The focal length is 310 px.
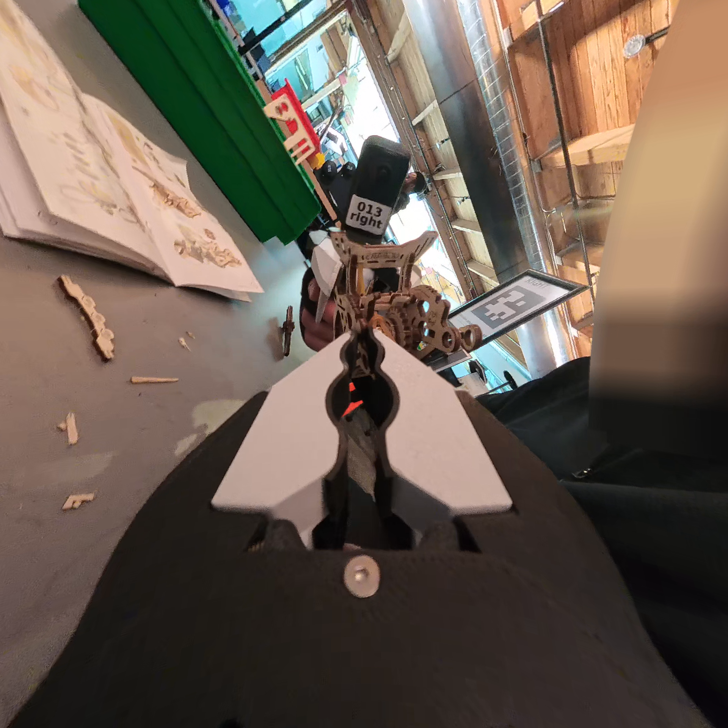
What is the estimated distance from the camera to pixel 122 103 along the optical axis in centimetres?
27.5

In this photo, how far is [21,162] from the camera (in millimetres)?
136

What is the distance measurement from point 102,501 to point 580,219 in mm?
4342

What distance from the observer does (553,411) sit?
0.344m

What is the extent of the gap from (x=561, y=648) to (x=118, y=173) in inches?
11.78

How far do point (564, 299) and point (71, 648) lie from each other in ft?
2.889

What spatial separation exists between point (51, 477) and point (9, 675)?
49 mm

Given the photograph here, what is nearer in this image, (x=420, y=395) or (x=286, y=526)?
(x=286, y=526)

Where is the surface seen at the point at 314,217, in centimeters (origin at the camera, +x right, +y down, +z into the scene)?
(-6.9, -20.4, 42.5)

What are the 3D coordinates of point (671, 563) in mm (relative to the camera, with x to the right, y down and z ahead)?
(170, 110, 169)

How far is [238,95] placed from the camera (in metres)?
0.339

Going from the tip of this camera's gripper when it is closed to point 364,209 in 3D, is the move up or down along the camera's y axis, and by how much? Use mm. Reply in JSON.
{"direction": "up", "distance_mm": 133}

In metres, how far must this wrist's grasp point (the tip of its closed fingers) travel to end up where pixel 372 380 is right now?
0.172

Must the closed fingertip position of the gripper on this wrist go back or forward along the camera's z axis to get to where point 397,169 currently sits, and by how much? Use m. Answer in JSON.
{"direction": "forward", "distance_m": 0.118}

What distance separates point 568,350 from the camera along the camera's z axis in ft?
14.758

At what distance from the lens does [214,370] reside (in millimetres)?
204

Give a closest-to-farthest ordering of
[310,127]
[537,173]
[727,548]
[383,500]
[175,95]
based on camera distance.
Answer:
[383,500]
[727,548]
[175,95]
[310,127]
[537,173]

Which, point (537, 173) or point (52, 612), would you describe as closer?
point (52, 612)

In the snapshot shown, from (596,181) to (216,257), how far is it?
180.84 inches

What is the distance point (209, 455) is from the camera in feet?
0.243

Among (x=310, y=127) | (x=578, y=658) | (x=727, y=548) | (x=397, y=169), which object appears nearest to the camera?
(x=578, y=658)

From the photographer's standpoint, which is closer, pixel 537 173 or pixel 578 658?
pixel 578 658

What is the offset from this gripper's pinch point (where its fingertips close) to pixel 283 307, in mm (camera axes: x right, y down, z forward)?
(-104, -57, 241)

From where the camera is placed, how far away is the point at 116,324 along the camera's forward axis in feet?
0.502

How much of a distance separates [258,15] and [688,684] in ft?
23.629

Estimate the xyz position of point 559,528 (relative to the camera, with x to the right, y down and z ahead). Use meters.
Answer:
(0.038, 0.032, 0.059)

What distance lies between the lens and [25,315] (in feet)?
0.387
